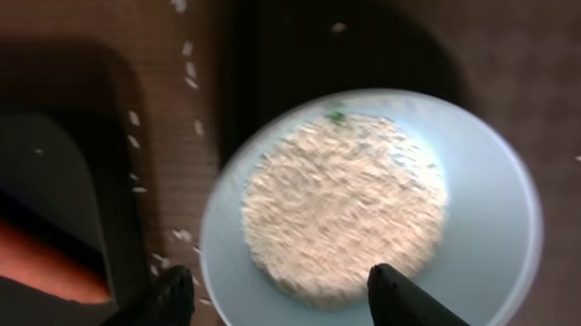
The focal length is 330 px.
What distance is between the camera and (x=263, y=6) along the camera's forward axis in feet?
0.452

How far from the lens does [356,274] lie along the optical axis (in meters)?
0.161

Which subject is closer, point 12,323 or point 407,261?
point 407,261

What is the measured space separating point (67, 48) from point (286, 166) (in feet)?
0.366

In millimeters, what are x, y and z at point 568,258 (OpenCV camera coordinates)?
(145, 50, 173)

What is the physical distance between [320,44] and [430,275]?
4.61 inches

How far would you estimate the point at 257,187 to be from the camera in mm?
145

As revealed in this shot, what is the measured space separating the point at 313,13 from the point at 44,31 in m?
0.119

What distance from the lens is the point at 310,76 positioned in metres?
0.146

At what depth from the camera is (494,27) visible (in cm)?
14.1

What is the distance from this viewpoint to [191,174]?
16.0cm

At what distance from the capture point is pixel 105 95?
0.149 metres

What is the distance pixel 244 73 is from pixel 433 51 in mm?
83

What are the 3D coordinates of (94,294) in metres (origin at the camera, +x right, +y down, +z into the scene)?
(-0.099, 0.066, 0.160)

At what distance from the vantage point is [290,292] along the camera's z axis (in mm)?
158

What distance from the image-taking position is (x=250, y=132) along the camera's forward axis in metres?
0.153

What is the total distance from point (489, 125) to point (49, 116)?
0.205 metres

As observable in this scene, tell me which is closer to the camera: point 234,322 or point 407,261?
point 234,322

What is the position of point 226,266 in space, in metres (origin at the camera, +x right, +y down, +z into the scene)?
(-0.026, 0.042, 0.132)

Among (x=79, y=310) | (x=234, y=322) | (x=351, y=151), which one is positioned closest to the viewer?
(x=234, y=322)

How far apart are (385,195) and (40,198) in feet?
0.558

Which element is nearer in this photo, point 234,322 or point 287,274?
point 234,322

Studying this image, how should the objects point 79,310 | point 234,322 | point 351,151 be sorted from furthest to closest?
point 79,310 > point 351,151 > point 234,322
